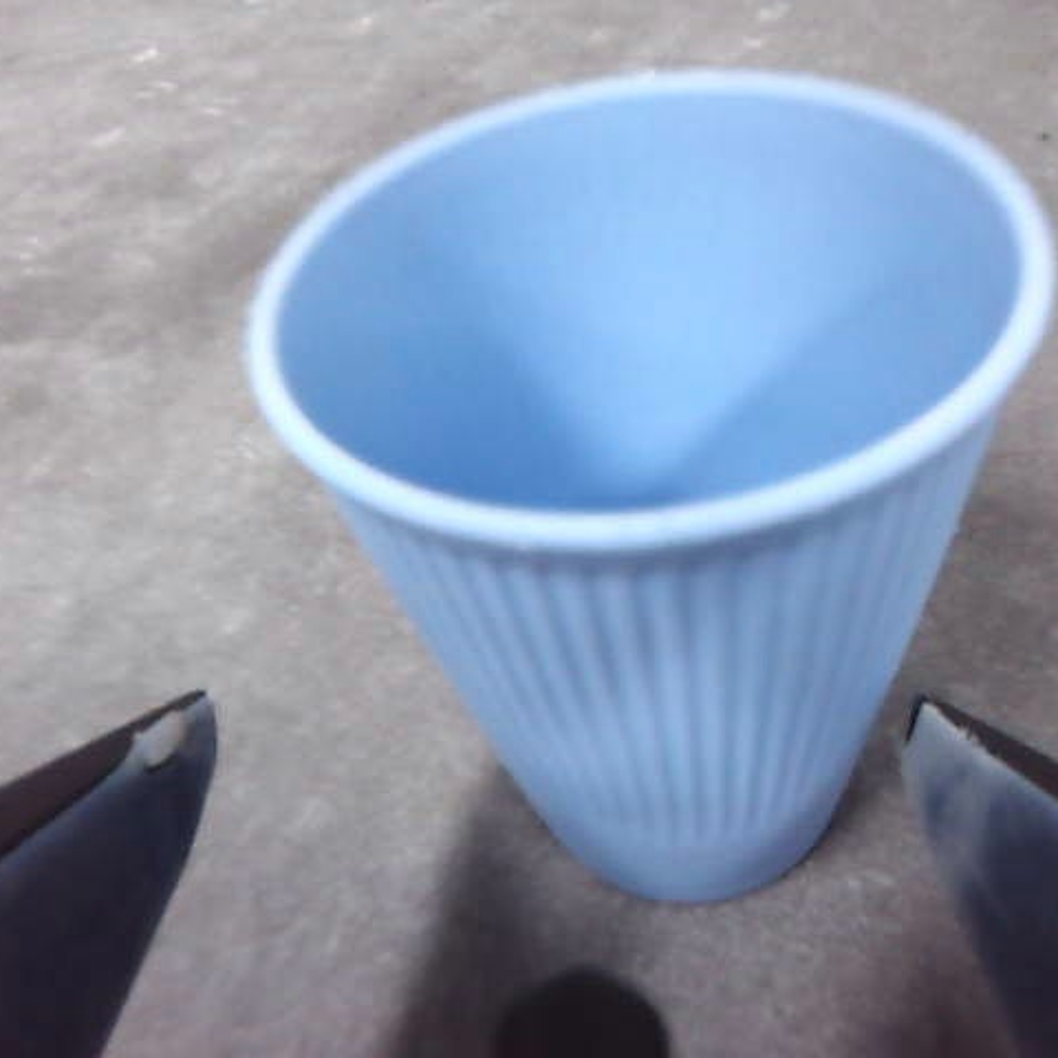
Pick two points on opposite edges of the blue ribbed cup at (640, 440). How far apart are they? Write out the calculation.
Real size: about 8.0 cm
Edge pixels: (265, 276), (935, 569)
Size in pixels = sqrt((935 - 265)^2 + (569 - 276)^2) = 731 px
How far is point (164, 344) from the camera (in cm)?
29.5
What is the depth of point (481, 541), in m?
0.085
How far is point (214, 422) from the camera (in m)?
0.268
